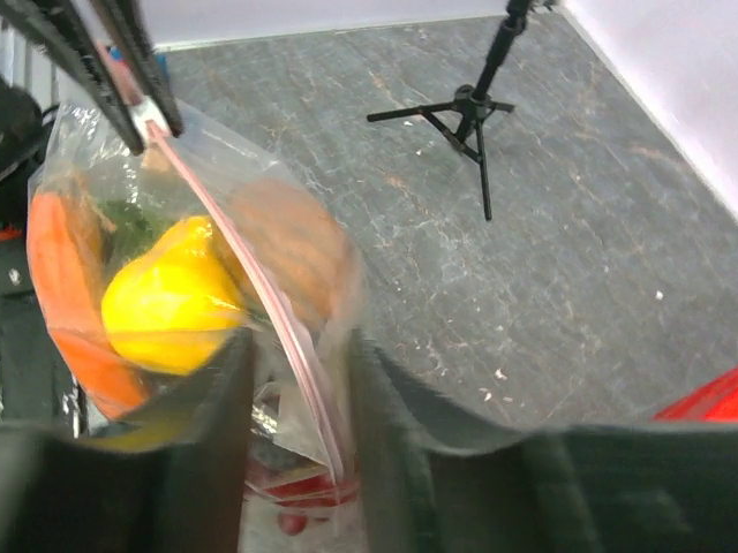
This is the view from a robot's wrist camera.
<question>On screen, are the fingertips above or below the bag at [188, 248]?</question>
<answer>below</answer>
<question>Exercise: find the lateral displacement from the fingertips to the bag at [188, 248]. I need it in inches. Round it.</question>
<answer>left: 2</answer>
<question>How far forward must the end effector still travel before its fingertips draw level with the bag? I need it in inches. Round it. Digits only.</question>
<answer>3</answer>
